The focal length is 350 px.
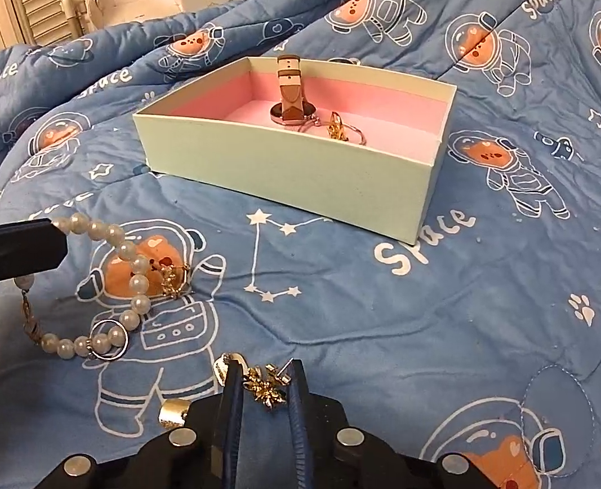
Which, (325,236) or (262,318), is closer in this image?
(262,318)

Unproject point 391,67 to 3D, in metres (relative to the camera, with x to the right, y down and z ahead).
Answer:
(0.108, -0.202, 0.351)

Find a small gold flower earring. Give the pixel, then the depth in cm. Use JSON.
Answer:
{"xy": [267, 393], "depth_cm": 12.1}

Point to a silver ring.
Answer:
(110, 341)

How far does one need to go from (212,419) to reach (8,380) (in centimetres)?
12.6

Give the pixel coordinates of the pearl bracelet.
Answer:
[136, 283]

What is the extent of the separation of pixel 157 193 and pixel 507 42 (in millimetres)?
385

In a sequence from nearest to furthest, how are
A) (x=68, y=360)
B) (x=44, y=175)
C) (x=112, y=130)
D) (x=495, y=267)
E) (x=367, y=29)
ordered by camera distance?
(x=68, y=360) → (x=495, y=267) → (x=44, y=175) → (x=112, y=130) → (x=367, y=29)

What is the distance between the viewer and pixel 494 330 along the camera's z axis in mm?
142

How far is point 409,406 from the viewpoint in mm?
120

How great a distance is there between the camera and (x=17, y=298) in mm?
150

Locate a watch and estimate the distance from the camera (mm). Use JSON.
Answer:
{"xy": [292, 97], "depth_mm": 252}

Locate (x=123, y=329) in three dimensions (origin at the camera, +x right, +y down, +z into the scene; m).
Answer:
(-0.081, 0.038, 0.141)

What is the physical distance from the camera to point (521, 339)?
0.451 ft

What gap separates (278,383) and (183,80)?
0.389m

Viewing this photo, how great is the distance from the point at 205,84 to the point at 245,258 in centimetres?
18.0

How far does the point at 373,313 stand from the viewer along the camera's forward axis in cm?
15.0

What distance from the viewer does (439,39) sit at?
12.47 inches

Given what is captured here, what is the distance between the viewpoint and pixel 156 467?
59 mm

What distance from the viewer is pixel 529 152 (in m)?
0.256

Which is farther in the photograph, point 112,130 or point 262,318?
point 112,130

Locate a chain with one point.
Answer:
[340, 131]
